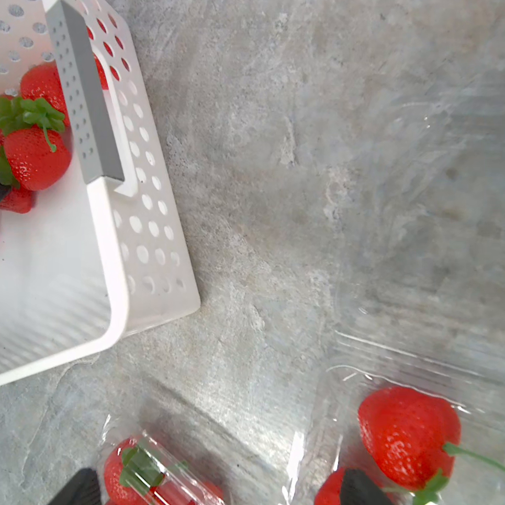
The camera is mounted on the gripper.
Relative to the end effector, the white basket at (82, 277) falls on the left.
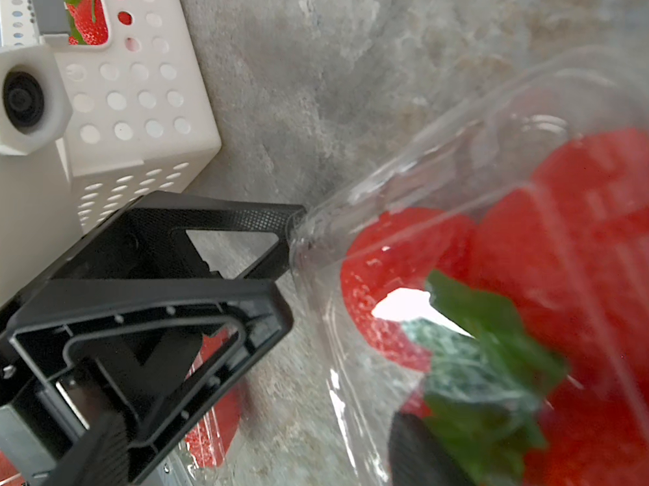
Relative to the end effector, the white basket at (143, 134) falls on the left.
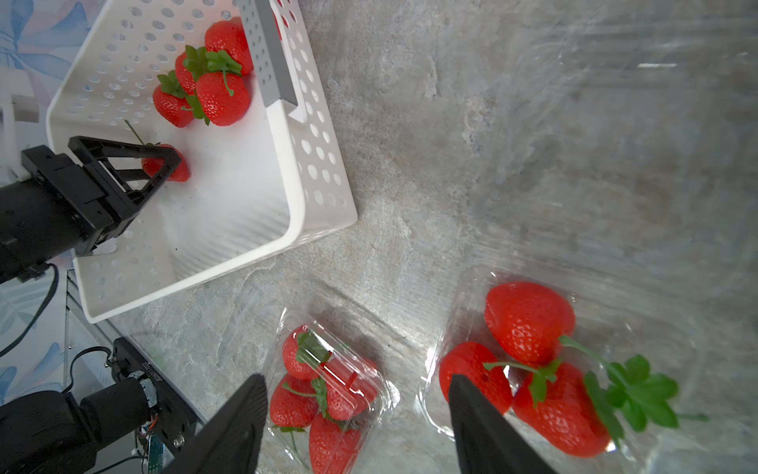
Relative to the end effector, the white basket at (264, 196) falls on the left.
